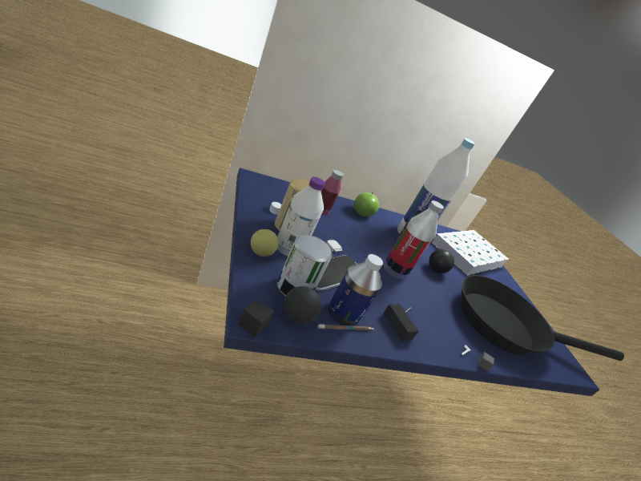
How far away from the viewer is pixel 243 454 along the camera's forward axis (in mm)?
1131

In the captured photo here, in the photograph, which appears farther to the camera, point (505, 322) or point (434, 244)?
point (434, 244)

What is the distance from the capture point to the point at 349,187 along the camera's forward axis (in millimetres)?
1406

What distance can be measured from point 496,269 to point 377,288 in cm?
66.4

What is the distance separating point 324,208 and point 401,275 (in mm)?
272

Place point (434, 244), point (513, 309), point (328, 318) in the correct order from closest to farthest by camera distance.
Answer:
point (328, 318), point (513, 309), point (434, 244)

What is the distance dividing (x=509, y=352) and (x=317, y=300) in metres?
0.50

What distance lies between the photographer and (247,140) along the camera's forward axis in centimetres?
124.8

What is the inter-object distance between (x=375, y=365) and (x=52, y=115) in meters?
2.36

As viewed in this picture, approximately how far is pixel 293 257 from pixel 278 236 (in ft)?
0.52

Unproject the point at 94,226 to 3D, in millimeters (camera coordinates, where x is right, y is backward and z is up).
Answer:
(-949, -1623, 59)

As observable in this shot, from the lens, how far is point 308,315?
0.66m

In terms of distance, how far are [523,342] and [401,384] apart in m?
0.76

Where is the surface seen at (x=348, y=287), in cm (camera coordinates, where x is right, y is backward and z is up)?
(5.0, -70.2, -8.5)

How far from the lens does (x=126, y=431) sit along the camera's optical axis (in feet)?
3.48

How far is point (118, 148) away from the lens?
216.5cm

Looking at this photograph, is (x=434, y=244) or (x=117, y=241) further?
(x=117, y=241)

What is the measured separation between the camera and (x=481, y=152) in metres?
1.39

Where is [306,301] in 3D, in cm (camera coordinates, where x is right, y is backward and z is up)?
(-2.4, -65.8, -10.4)

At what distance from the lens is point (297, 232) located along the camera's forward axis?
810 millimetres

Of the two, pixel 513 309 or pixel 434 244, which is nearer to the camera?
pixel 513 309

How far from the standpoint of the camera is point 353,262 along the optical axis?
0.91 m

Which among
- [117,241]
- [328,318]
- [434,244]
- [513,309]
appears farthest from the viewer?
[117,241]
